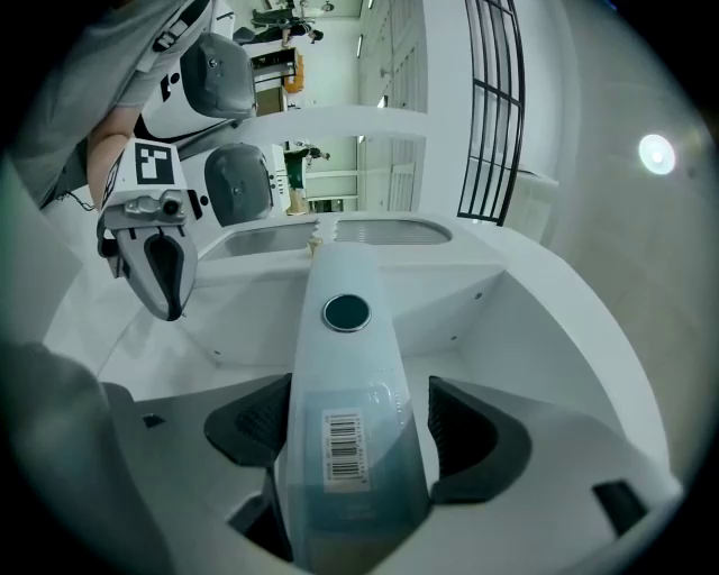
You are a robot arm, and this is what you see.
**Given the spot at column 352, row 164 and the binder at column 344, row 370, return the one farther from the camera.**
The spot at column 352, row 164

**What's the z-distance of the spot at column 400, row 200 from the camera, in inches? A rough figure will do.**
79 inches

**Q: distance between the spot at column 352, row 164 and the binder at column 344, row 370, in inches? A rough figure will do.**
203 inches

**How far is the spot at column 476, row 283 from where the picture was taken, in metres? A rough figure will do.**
0.25 metres

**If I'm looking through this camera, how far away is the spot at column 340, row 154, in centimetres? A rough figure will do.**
372 centimetres

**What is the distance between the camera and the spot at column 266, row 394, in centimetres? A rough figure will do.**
6 centimetres

